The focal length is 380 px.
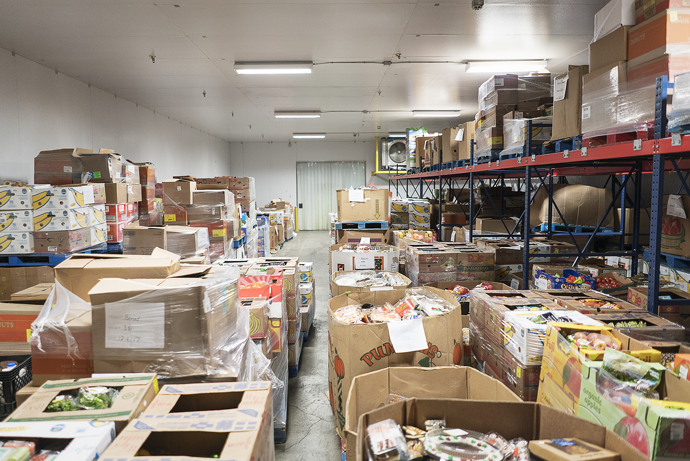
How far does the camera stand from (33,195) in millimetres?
3740

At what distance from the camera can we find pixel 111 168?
4781 mm

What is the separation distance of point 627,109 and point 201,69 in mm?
5621

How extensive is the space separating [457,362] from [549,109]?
286cm

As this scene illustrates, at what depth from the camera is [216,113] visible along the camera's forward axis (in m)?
9.35

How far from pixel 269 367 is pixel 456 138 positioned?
14.7 feet

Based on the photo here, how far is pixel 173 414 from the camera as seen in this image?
119 centimetres

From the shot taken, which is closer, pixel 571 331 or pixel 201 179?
pixel 571 331

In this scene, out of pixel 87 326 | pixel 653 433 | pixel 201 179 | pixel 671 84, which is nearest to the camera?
pixel 653 433

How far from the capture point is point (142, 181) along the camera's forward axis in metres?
5.95

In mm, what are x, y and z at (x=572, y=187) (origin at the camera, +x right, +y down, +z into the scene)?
(3352, -630, 5617)

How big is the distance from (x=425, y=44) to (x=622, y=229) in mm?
3701

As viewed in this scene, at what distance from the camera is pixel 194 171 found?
452 inches

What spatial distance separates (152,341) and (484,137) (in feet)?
13.4

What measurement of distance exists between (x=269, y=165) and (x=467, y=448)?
14922 millimetres

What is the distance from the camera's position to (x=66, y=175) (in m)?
4.56

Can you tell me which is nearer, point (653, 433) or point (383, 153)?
point (653, 433)

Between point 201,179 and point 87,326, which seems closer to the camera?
point 87,326

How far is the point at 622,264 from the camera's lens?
475 centimetres

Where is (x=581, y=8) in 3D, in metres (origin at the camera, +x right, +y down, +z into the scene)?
(2.50, -2.35, 4.03)

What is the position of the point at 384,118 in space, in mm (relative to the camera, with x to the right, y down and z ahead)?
(1077, -3073, 10438)

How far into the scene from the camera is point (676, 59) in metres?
1.94

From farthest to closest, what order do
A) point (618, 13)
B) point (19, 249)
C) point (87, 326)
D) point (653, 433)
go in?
point (19, 249) → point (618, 13) → point (87, 326) → point (653, 433)
